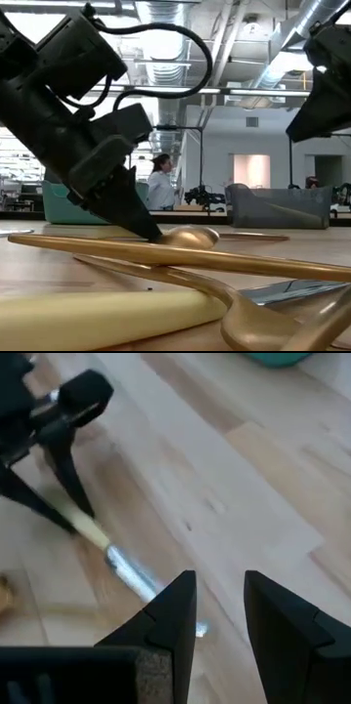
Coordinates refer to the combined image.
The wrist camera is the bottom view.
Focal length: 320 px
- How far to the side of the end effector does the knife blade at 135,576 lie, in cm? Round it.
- left 6 cm
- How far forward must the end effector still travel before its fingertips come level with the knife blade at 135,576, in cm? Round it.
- 13 cm
